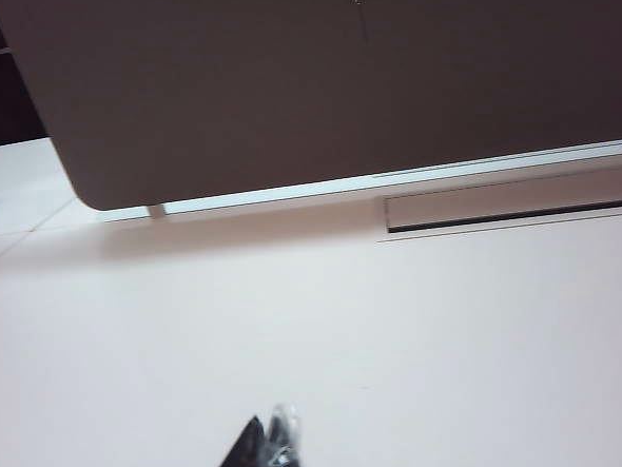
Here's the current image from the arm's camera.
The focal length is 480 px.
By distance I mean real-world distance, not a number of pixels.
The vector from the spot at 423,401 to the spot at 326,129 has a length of 362 mm.
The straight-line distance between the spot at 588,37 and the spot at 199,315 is 481 mm.
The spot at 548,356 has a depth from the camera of 315 mm.
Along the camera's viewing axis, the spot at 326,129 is 575 mm out.
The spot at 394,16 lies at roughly 507 mm from the camera.
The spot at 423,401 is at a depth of 302 mm.
